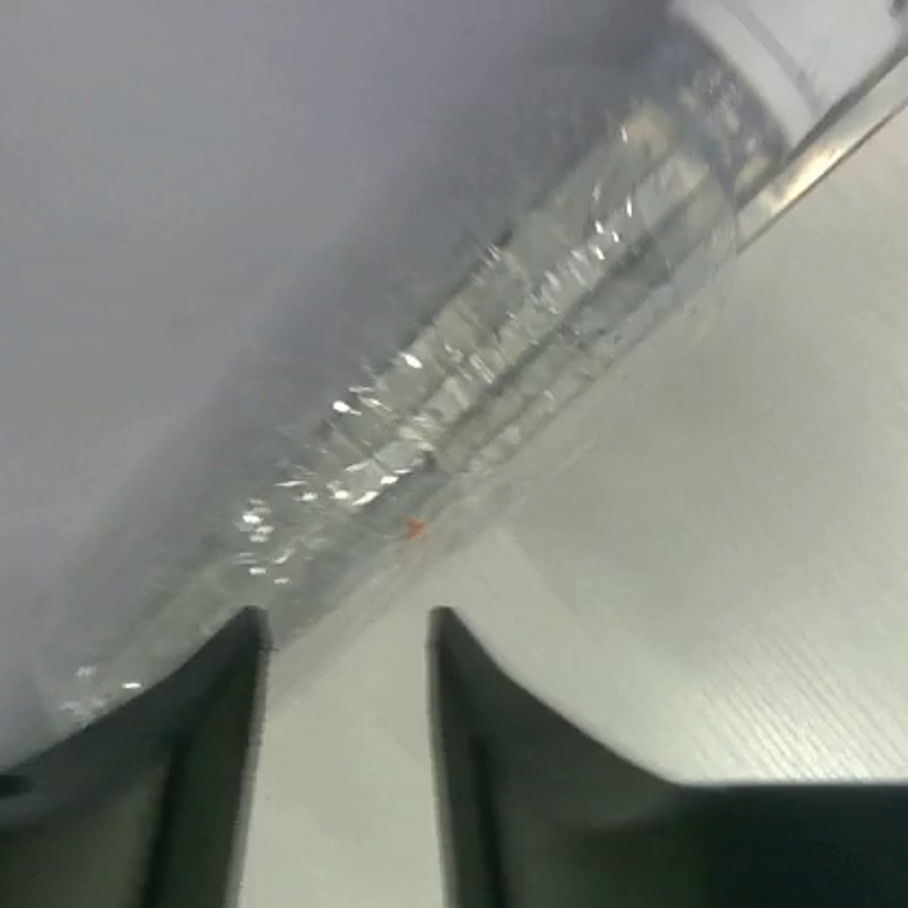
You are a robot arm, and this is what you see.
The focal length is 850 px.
- If the image is turned a quarter turn counterclockwise, does the bottle at (654, 151) end up higher or lower than the white cap at (802, 53)?
- lower
- If the photo is flipped horizontally, on which side of the bottle at (654, 151) would the white cap at (802, 53) appear: right or left?
- left
